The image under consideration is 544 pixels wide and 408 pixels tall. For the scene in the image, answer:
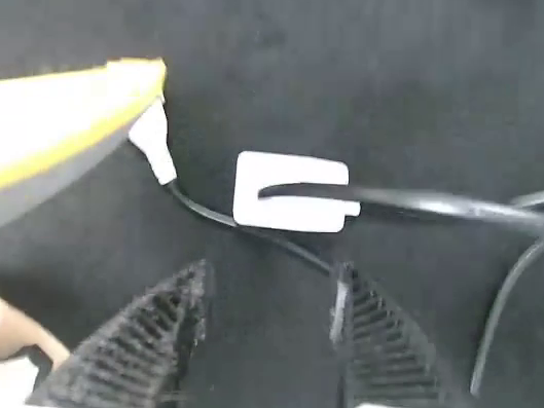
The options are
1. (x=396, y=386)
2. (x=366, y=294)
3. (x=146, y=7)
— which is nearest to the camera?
(x=396, y=386)

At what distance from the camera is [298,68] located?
8.44 inches

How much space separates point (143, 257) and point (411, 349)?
15.8cm

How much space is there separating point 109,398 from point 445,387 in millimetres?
61

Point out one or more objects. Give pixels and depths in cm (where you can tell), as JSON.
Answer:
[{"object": "black cable", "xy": [461, 209]}, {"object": "white block", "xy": [288, 213], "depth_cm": 20.0}]

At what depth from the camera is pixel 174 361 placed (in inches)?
3.76

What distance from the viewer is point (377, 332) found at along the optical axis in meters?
0.104

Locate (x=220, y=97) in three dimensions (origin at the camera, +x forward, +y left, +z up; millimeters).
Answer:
(216, 24, 50)

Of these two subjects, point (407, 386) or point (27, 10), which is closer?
point (407, 386)

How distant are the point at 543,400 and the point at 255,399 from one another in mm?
140

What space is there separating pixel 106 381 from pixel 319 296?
0.154 m

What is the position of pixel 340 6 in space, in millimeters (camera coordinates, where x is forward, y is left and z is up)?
(211, -31, 88)

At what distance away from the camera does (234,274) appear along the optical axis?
0.747ft

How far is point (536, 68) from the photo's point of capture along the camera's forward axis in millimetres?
215

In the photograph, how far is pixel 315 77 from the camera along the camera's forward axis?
0.705 ft

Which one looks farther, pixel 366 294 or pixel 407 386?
pixel 366 294

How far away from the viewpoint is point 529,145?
0.219 m

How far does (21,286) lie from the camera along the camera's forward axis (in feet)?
0.750
